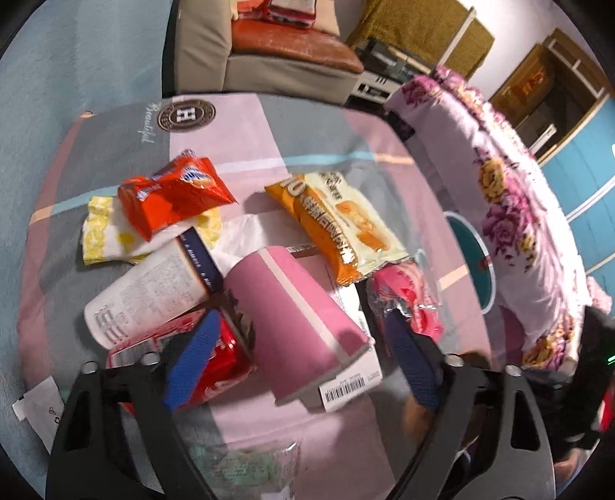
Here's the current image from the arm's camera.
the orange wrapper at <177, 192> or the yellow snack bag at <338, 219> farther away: The yellow snack bag
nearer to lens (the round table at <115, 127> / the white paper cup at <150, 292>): The white paper cup
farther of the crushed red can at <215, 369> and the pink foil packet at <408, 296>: The pink foil packet
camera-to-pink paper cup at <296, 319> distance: 11.8 cm
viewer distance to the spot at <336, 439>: 16.0 cm
